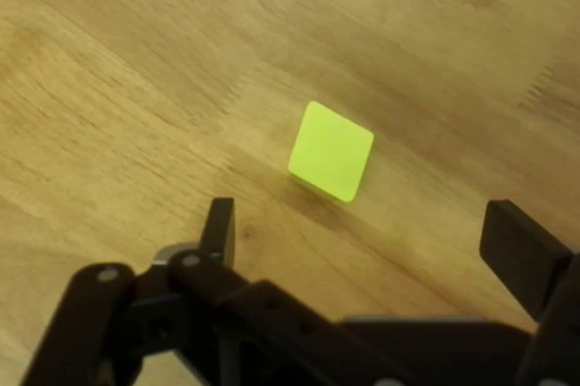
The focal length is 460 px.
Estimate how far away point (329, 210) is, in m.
0.209
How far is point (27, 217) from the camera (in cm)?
21.8
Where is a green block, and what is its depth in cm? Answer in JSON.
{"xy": [334, 141], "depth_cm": 18.1}
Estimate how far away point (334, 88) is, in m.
0.210
